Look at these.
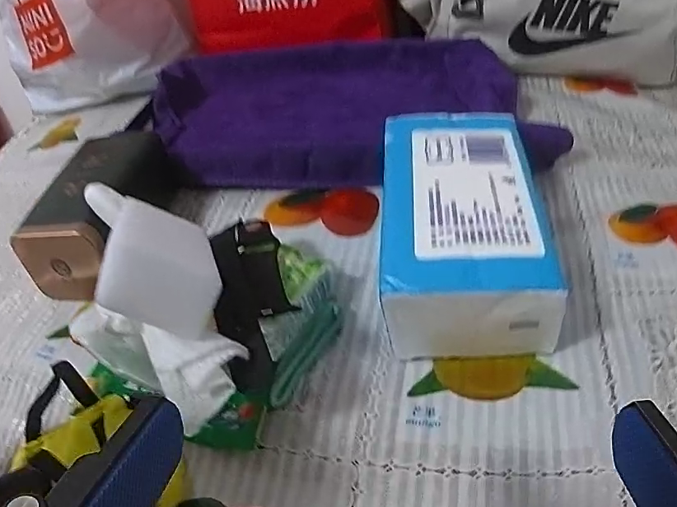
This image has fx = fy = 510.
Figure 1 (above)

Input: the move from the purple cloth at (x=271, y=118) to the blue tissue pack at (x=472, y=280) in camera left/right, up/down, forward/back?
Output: Right: 0.156m, down: 0.144m and back: 0.232m.
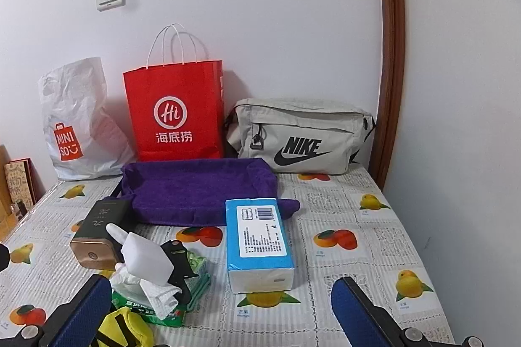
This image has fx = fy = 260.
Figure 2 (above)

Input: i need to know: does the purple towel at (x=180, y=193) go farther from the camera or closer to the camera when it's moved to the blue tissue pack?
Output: Closer.
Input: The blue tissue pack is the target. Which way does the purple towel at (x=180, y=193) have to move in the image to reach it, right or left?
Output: Right.
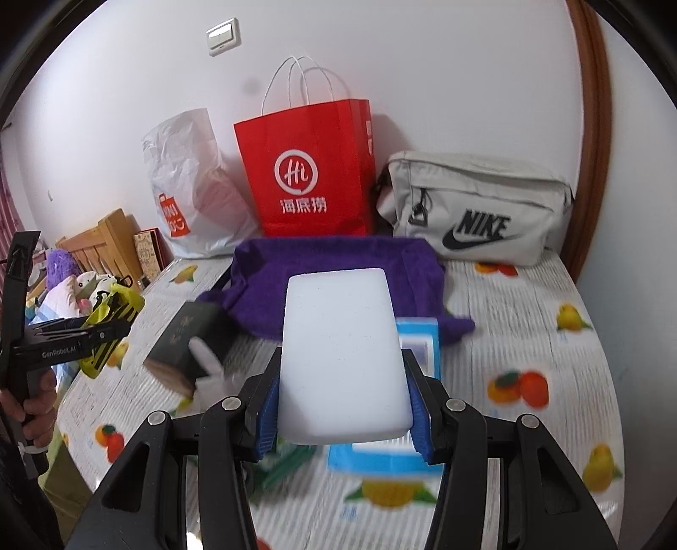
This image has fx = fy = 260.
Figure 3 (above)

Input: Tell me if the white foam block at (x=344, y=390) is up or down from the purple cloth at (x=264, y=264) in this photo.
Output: Down.
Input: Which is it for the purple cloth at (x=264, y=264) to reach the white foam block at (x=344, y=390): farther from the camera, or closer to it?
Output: Closer.
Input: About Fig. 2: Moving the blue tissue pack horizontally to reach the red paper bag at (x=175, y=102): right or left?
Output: Left.
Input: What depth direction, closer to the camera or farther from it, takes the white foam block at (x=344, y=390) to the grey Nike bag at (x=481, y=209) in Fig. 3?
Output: Farther.
